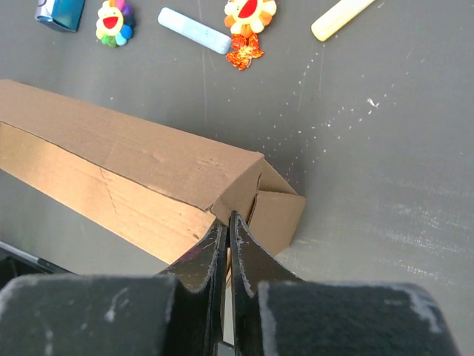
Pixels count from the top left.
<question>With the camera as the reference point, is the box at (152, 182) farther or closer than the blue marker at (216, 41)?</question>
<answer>closer</answer>
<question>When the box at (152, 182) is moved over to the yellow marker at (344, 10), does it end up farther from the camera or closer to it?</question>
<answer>farther</answer>
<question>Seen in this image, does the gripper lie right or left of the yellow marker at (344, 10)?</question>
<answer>left</answer>
